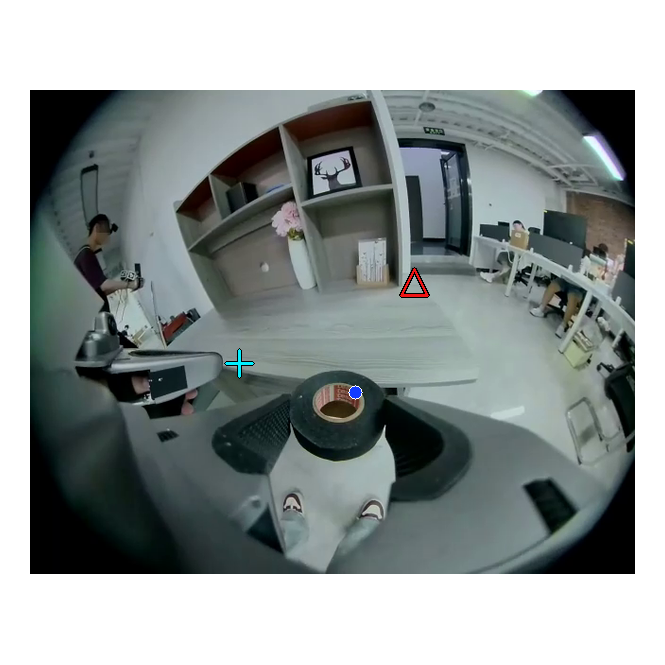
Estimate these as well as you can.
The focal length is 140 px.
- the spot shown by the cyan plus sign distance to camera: 24.8 cm.
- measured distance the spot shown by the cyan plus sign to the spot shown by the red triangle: 51.3 cm.
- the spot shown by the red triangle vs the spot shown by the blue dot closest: The spot shown by the blue dot.
